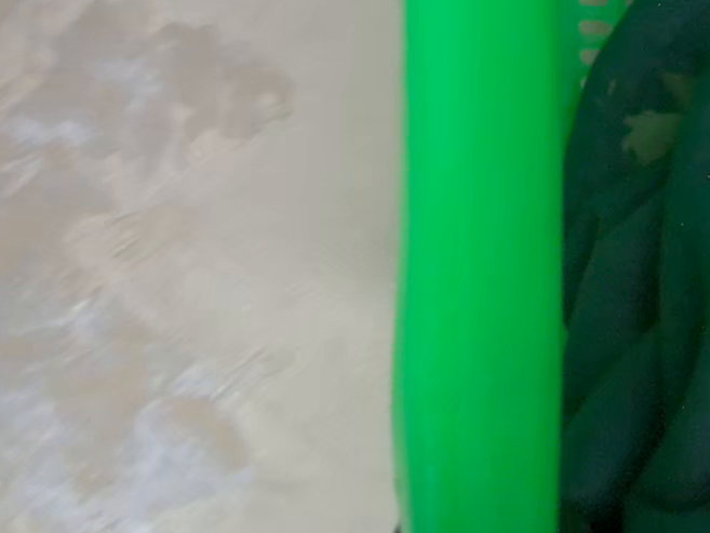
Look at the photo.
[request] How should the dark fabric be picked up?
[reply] Pinch a raised fold and lift it slowly so it doesn't catch on anything nearby.
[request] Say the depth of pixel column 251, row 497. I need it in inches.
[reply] 7.4 inches.
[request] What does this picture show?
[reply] It is a blurry close-up of the edge of a bright green plastic container with dark green fabric inside it, next to a pale, mottled surface.
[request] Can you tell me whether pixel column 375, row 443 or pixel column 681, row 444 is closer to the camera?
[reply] Pixel column 681, row 444.
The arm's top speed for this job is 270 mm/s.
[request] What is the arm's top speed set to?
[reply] 270 mm/s
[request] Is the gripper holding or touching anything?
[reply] Nothing that can be seen.
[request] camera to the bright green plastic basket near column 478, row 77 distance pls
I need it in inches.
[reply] 2.8 inches.
